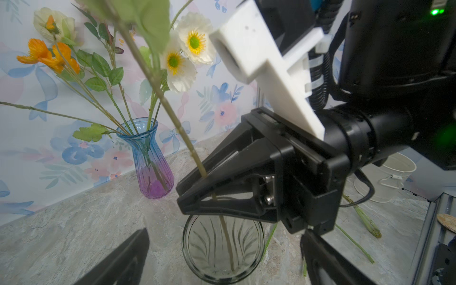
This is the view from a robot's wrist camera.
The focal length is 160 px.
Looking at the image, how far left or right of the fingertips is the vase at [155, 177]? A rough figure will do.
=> left by 8 inches
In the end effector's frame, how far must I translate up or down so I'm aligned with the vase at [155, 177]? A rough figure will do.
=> down by 8 inches
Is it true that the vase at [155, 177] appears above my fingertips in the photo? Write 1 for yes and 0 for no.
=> 1
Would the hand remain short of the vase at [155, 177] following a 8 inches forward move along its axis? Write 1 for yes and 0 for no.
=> 1
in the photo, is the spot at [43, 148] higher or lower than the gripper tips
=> higher
